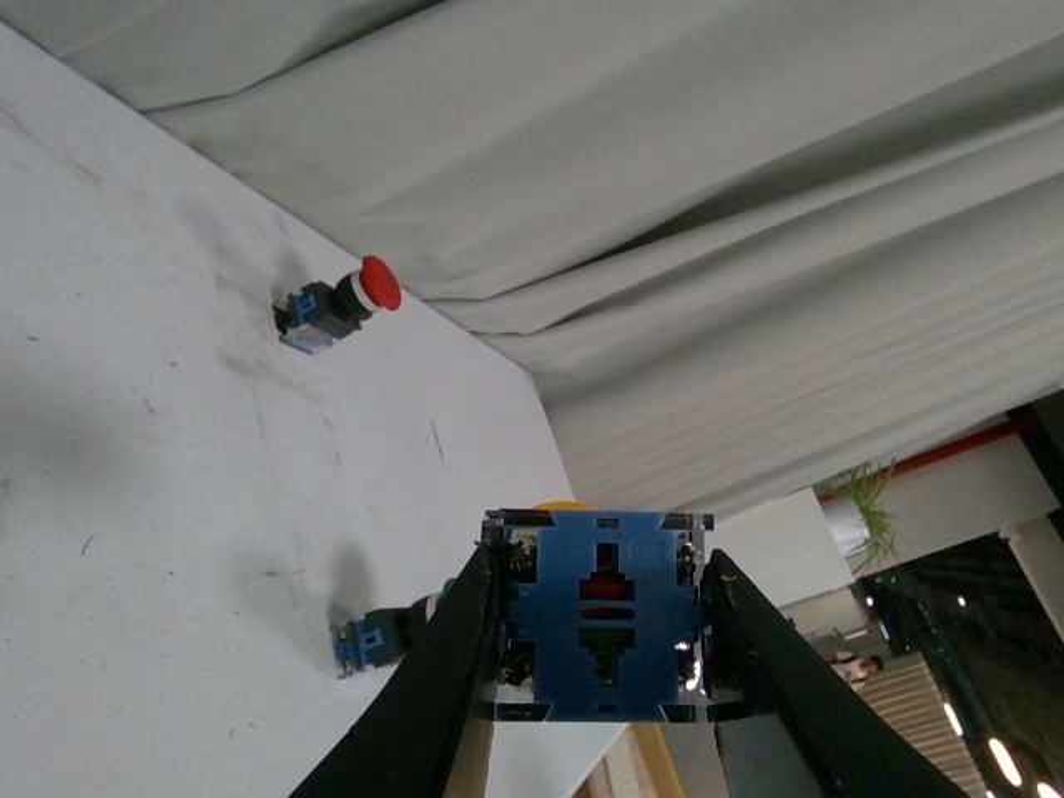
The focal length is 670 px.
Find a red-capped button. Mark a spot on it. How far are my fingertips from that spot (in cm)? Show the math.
Where the fingertips would meet: pixel (591, 547), depth ≈ 10.2 cm
Red-capped button: pixel (378, 281), depth ≈ 41.5 cm
Forward = object depth - fingertip depth = 41.5 - 10.2 = 31.3 cm
Right of the fingertips ≈ -10.6 cm
Down from the fingertips ≈ -10.0 cm
Distance = √(forward² + right² + down²) = √(31.3² + (-10.6)² + (-10.0)²) = 34.5 cm
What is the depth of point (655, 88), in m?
0.458
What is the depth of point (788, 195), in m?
0.646
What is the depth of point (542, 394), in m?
1.007
